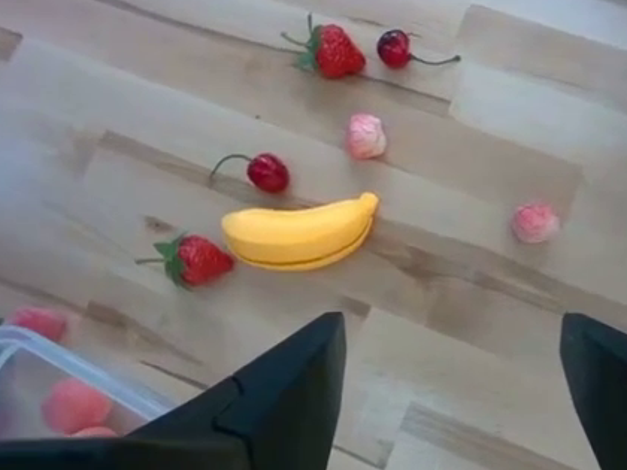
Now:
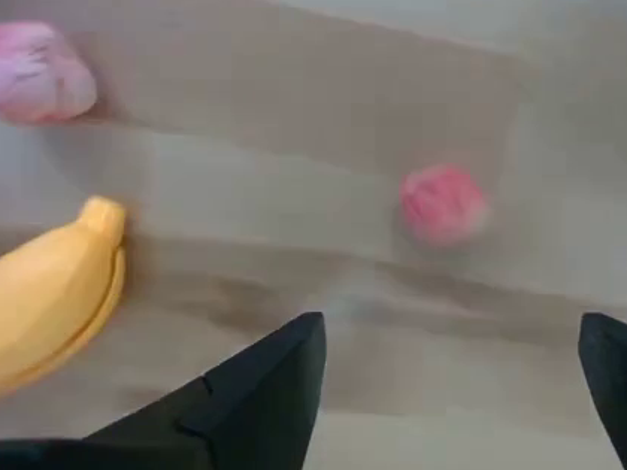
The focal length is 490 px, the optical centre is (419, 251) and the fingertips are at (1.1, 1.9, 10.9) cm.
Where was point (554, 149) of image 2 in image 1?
[595, 211]
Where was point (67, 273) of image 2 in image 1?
[345, 221]
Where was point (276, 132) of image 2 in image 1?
[456, 179]
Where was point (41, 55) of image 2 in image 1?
[374, 127]
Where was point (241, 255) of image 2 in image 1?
[424, 236]
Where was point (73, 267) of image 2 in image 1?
[348, 219]
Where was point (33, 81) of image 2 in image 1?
[370, 135]
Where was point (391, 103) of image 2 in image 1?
[514, 176]
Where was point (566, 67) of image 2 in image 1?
[606, 174]
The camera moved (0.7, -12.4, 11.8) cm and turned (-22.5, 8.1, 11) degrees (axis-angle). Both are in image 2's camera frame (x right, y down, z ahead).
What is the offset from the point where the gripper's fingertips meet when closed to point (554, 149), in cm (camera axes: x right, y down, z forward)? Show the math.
In image 1: (595, 211)
Lens distortion: small
With the camera's turn undone = (595, 211) rotated by (22.5, -8.1, -11) degrees = (506, -24)
Parallax in y = -24 − 149 = -173 px
Pixels from centre = -24 − 251 = -275 px
Depth = (focal length × move down − pixels from centre × move ahead) ÷ parallax = (490 × (-12.4) − (-275) × 11.8) ÷ (-173) = (-6076 − (-3245)) ÷ (-173) = -2831 ÷ (-173) = 16.4 cm
Right of the camera = (x − centre x) × depth ÷ focal length = (554 − 419) × 16.4 ÷ 490 = 4.5 cm
Down from the camera = (y − centre y) × depth ÷ focal length = (149 − 251) × 16.4 ÷ 490 = -3.4 cm
From the fingertips = (right, down, depth) − fingertips = (4.5, -3.4, 16.4) − (1.1, 1.9, 10.9) = (3.4, -5.3, 5.5) cm
Between the fingers? no
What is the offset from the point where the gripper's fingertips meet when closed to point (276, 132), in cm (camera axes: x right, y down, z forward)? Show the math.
In image 1: (456, 179)
Lens distortion: small
With the camera's turn undone = (456, 179) rotated by (22.5, -8.1, -11) degrees = (349, -41)
Parallax in y = -41 − 132 = -173 px
Pixels from centre = -41 − 251 = -292 px
Depth = (focal length × move down − pixels from centre × move ahead) ÷ parallax = (490 × (-12.4) − (-292) × 11.8) ÷ (-173) = (-6076 − (-3445.6)) ÷ (-173) = -2630.4 ÷ (-173) = 15.2 cm
Right of the camera = (x − centre x) × depth ÷ focal length = (276 − 419) × 15.2 ÷ 490 = -4.4 cm
Down from the camera = (y − centre y) × depth ÷ focal length = (132 − 251) × 15.2 ÷ 490 = -3.7 cm
From the fingertips = (right, down, depth) − fingertips = (-4.4, -3.7, 15.2) − (1.1, 1.9, 10.9) = (-5.5, -5.6, 4.3) cm
Between the fingers? no
